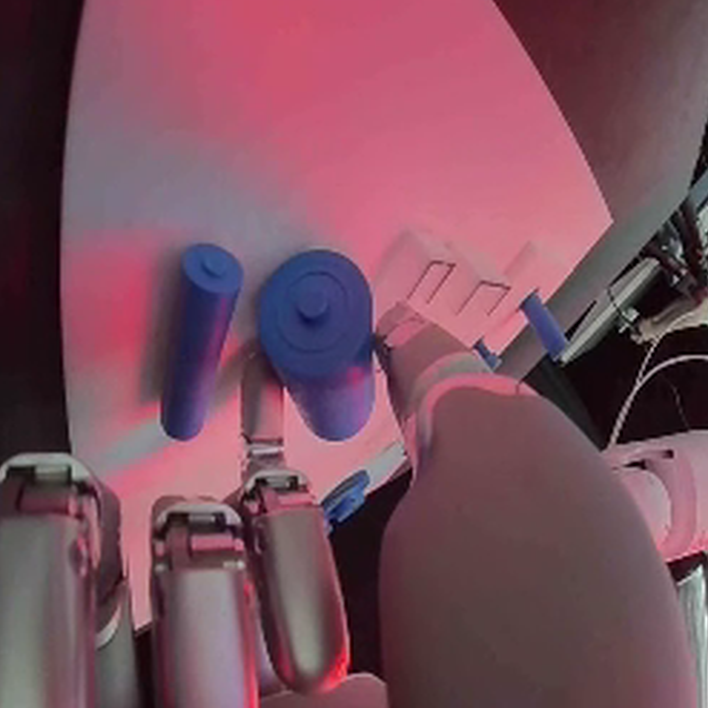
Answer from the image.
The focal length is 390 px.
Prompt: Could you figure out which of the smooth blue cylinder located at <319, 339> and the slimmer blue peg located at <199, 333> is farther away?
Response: the smooth blue cylinder

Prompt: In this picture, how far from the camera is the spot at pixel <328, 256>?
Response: 4.6 in

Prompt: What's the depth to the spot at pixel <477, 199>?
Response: 5.9 in

